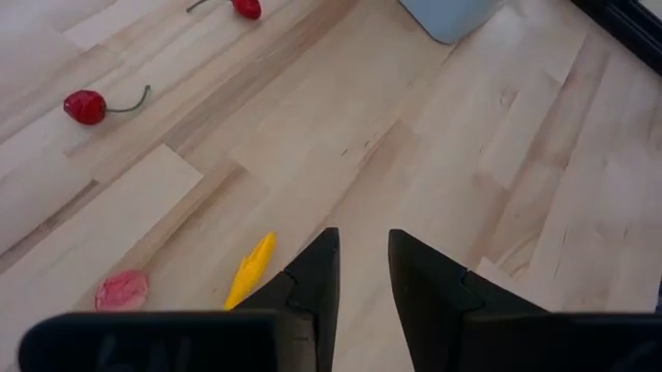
Q: Find the depth of the point at (97, 329). (Unit: inches)
A: 1.4 inches
Q: Estimate the extra distance from the camera to the point at (635, 43) compared with the point at (216, 21). (Unit: inches)
A: 7.5 inches
Q: Say which is more distant from the camera: the point at (321, 115) or the point at (3, 217).
A: the point at (321, 115)
Q: the point at (164, 37) further than 20 inches from cam
Yes or no?
A: no
